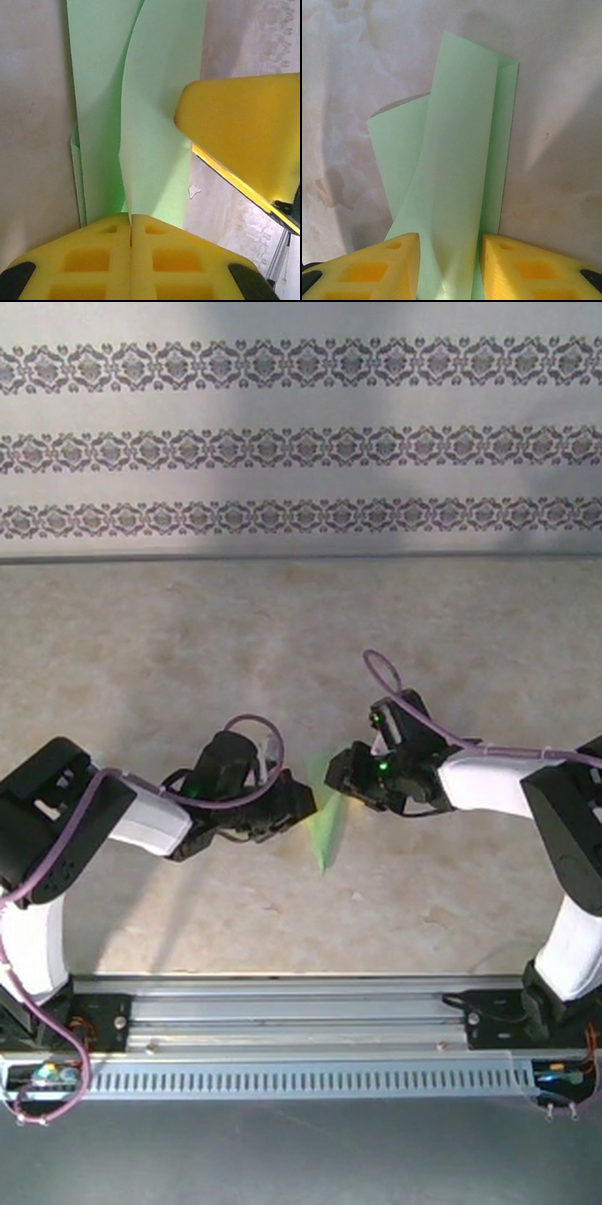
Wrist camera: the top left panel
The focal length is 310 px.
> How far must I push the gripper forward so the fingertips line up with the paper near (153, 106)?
1.0 in.
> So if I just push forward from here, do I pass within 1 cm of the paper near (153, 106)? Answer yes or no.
No.
